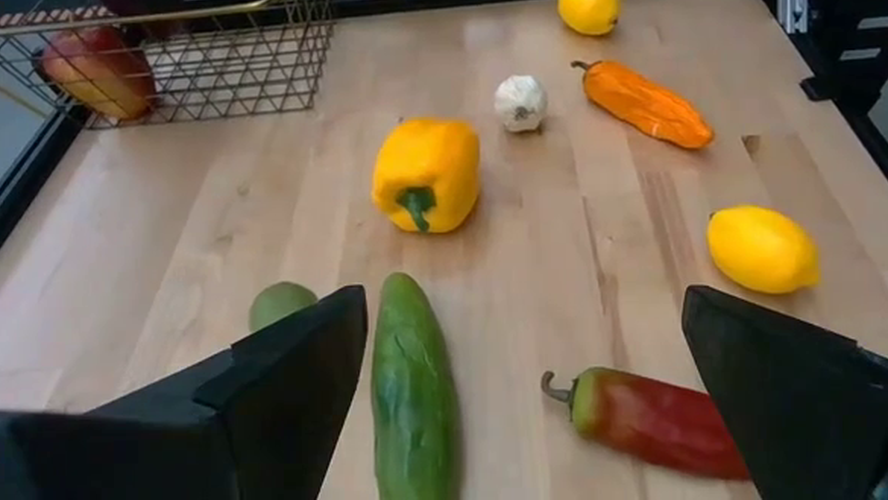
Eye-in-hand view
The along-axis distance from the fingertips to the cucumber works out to 12 cm.
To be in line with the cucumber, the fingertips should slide 5 cm to the left.
